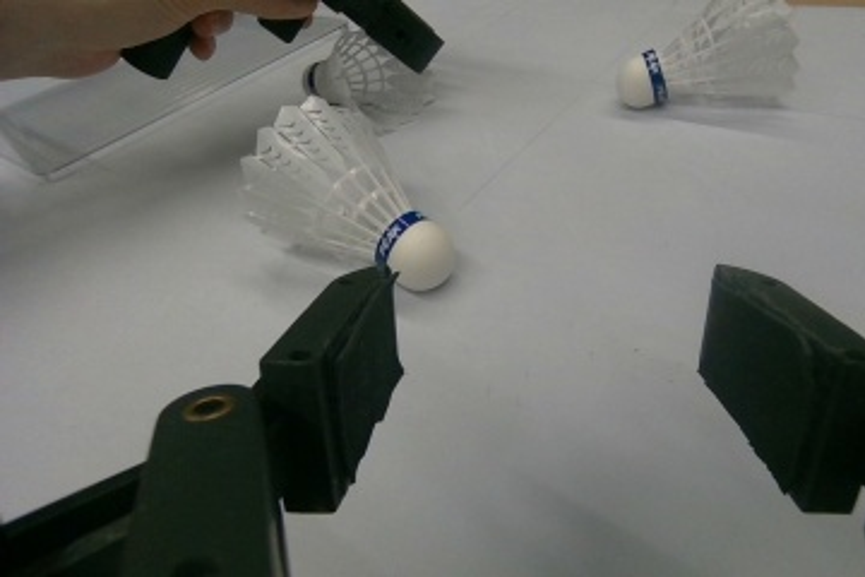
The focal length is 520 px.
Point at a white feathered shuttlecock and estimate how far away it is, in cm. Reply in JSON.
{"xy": [359, 78], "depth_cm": 30.3}
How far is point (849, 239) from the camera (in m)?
0.19
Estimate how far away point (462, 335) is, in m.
0.18
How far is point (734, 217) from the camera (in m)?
0.21
